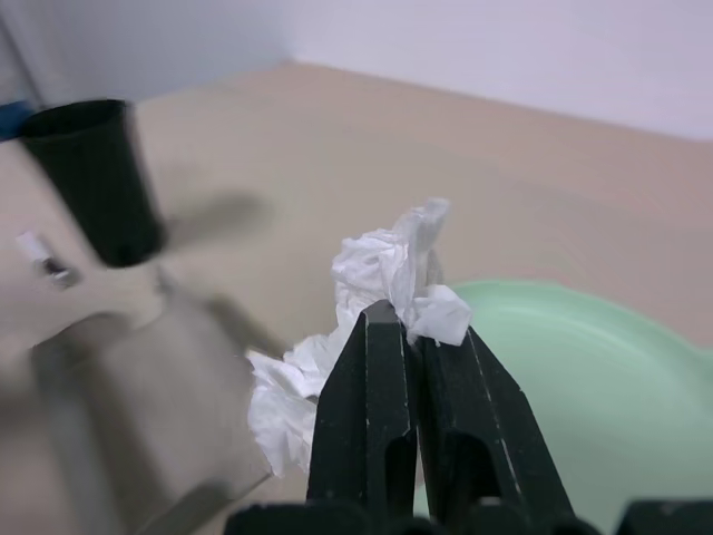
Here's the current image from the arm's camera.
At what distance from the camera does point (40, 461) appear? -> Somewhere near 212 mm.
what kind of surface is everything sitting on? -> it's all on a plain beige tabletop-like surface with a pale wall behind it.
how far away is the crumpled white tissue at (373, 284) from the camera in this shot -> 110 mm or so.
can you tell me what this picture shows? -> a black gripper is holding a crumpled white tissue over a beige surface, with a light green dish on the right and a dark cup and a blurry grey container-like object on the left.
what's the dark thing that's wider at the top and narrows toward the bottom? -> it's a dark cup, standing toward the back left.
Please tell me the depth of point (286, 208) as seen from the camera. -> Its depth is about 398 mm.
